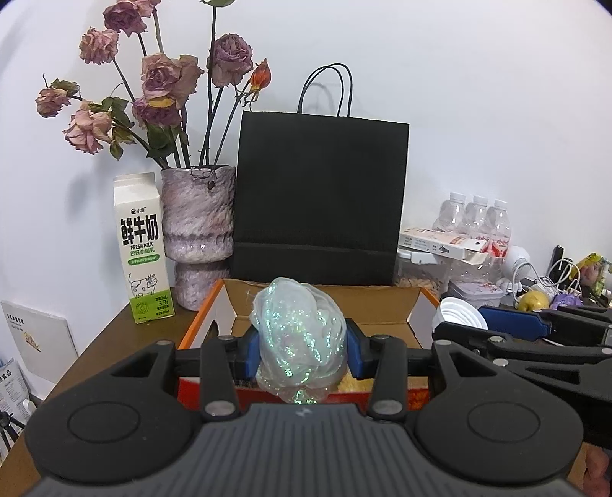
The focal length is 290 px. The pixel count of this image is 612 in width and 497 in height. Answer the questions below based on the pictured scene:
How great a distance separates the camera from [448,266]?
18.02 inches

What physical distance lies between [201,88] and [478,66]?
0.583m

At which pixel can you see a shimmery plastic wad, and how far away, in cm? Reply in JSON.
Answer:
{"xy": [300, 340], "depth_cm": 12.2}

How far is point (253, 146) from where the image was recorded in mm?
392

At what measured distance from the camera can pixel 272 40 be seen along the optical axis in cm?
42.3

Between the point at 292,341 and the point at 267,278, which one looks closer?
the point at 292,341

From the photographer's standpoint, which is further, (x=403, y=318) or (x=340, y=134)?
(x=403, y=318)

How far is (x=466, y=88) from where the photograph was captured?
0.451 metres

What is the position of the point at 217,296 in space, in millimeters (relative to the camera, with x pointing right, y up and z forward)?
(-124, -59, 393)

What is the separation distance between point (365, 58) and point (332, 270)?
403mm

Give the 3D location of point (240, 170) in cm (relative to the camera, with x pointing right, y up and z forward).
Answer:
(-9.4, 12.4, 40.0)

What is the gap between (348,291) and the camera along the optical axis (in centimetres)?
43.7

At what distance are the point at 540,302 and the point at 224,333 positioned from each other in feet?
1.893

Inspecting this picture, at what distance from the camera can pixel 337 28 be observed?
0.416 meters

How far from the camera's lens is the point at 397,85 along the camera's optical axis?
457 mm

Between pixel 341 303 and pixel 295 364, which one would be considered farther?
pixel 341 303

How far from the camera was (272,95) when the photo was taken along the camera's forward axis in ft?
1.512

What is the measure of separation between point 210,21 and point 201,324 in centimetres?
55.4
